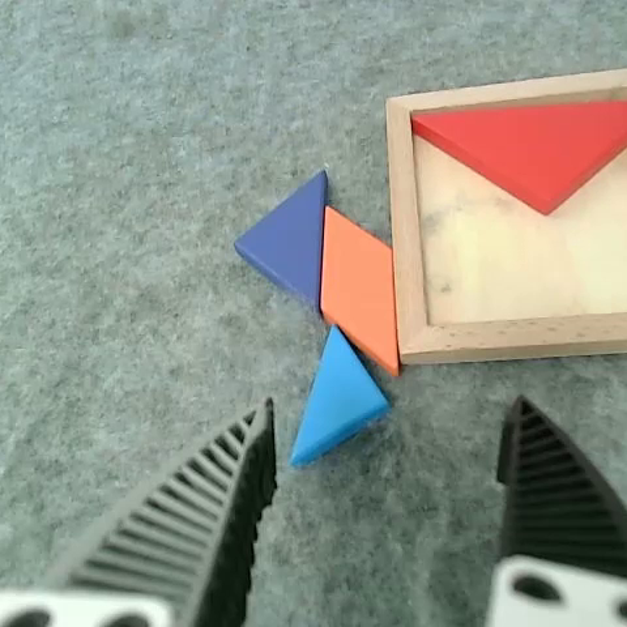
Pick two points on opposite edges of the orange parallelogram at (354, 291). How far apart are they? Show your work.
Actual span ≈ 2.5 cm
Opposite edges: (321, 293), (393, 289)
Span in the image = √((393 - 321)² + (293 - 289)²) = 72 px
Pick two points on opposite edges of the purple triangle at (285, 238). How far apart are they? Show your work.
Actual span ≈ 3.1 cm
Opposite edges: (241, 235), (322, 241)
Span in the image = √((322 - 241)² + (241 - 235)²) = 81 px
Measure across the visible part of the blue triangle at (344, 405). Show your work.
Actual span ≈ 2.3 cm
Opposite edges: (308, 394), (380, 417)
Span in the image = √((380 - 308)² + (417 - 394)²) = 76 px
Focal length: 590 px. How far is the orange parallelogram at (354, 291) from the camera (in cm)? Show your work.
Depth = focal length · actual span / span in the image = 590 · 2.5 / 72 = 20.5 cm
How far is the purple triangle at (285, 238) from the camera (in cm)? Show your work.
Depth = focal length · actual span / span in the image = 590 · 3.1 / 81 = 22.6 cm
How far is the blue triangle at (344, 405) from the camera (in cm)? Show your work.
Depth = focal length · actual span / span in the image = 590 · 2.3 / 76 = 17.9 cm
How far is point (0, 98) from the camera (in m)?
0.30
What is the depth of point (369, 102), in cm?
25.6
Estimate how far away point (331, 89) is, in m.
0.27
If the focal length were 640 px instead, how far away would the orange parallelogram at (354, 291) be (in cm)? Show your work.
Depth = focal length · actual span / span in the image = 640 · 2.5 / 72 = 22.2 cm
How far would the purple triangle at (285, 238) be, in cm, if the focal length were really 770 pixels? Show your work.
Depth = focal length · actual span / span in the image = 770 · 3.1 / 81 = 29.5 cm
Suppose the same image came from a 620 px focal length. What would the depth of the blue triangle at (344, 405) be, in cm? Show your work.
Depth = focal length · actual span / span in the image = 620 · 2.3 / 76 = 18.8 cm
